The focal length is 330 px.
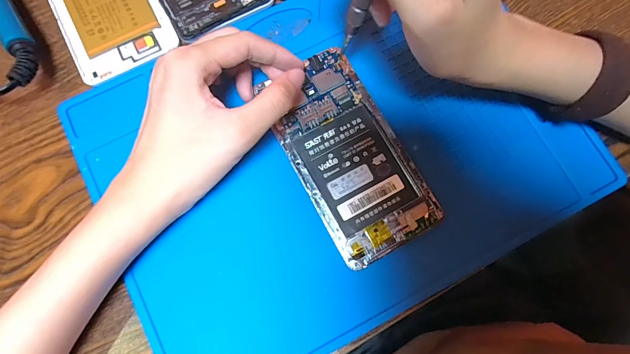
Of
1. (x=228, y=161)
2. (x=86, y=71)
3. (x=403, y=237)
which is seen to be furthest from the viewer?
(x=86, y=71)

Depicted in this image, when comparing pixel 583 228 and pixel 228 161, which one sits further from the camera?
pixel 583 228

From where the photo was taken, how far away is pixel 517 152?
22.6 cm

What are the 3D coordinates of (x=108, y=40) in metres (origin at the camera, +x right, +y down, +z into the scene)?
(-0.149, -0.099, 0.238)

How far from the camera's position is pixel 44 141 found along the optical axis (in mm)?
229

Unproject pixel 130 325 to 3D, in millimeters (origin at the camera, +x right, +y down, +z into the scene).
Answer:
(-116, 93, 206)

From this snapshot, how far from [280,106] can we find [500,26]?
120 millimetres

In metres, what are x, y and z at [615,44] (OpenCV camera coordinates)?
(0.164, -0.072, 0.180)

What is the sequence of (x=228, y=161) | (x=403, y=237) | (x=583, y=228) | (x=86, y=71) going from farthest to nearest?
(x=583, y=228) → (x=86, y=71) → (x=403, y=237) → (x=228, y=161)

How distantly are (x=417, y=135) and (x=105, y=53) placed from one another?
229 millimetres

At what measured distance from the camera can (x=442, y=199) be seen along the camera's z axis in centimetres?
22.0

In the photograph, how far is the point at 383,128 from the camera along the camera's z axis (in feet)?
0.727

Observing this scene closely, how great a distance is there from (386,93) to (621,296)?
429mm

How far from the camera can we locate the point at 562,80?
18.6cm

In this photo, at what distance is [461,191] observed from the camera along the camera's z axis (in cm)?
22.1

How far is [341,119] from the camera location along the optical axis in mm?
223

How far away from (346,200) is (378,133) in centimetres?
5.0

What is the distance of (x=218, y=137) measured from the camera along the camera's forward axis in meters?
0.174

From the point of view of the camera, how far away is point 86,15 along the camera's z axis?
0.239m

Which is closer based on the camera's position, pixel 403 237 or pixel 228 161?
pixel 228 161

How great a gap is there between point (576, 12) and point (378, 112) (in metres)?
0.177

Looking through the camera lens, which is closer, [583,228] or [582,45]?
[582,45]

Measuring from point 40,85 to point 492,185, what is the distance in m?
0.326
